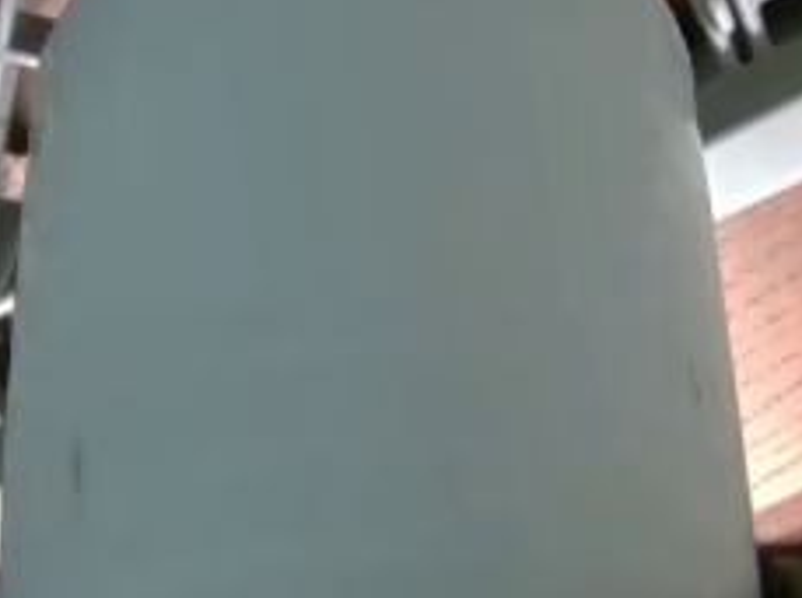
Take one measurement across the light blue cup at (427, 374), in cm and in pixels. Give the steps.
Physical size ≈ 6.0 cm
Endpoints: (12, 374), (733, 374)
Size in the image = 733 − 12 = 721 px
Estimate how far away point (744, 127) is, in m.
0.200
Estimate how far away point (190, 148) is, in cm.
8.7
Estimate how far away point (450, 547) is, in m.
0.075
